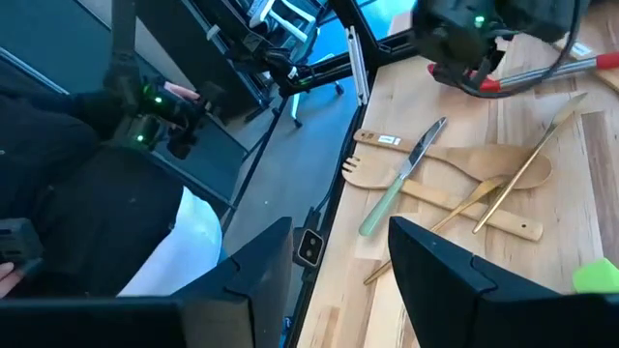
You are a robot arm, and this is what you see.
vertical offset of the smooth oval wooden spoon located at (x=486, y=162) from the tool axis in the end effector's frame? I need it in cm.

Shift 7.1cm down.

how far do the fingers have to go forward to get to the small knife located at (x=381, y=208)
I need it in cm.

Roughly 29.7cm ahead of the tips.

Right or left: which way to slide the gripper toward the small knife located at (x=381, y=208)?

Right, judging by the image.

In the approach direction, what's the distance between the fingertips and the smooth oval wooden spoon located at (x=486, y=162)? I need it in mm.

Close to 283mm.

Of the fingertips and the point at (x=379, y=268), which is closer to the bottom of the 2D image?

The point at (x=379, y=268) is closer to the bottom edge than the fingertips.

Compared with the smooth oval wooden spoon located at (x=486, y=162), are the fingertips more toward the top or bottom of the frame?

The fingertips are nearer the bottom of the frame than the smooth oval wooden spoon located at (x=486, y=162).

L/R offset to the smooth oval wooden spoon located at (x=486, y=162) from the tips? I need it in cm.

That's 21.0cm to the right.

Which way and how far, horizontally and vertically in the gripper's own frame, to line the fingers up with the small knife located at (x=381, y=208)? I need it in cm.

It's 8.2cm to the right and 14.2cm down.

